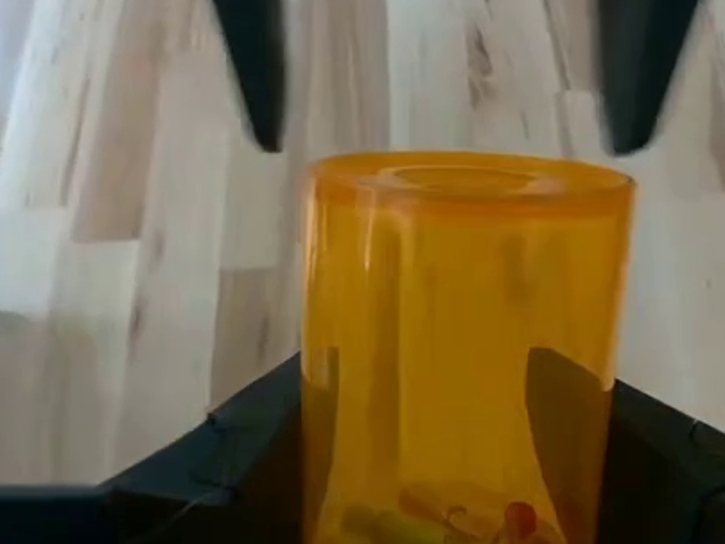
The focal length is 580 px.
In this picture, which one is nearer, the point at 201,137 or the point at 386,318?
the point at 386,318

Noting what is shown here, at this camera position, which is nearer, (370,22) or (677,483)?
(677,483)

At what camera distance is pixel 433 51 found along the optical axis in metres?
0.33

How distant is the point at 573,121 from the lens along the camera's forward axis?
30.6cm

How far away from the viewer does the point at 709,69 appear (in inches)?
12.05

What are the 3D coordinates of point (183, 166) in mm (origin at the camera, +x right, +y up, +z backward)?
(-98, 59, -326)

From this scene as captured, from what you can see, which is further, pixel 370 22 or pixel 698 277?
pixel 370 22

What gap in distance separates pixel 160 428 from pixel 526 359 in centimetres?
25.1

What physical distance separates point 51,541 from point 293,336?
9.94 inches

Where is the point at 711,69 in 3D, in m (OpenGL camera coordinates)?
(0.190, 0.110, -0.306)

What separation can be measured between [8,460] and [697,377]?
0.33m

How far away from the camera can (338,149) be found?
0.32 metres

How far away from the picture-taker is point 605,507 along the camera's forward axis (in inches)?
2.95

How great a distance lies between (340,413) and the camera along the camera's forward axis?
0.07 metres

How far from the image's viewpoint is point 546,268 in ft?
0.21

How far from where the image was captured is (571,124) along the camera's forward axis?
30.5 centimetres

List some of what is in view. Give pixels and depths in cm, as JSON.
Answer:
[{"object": "orange bottle", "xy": [465, 370], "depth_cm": 6.6}]
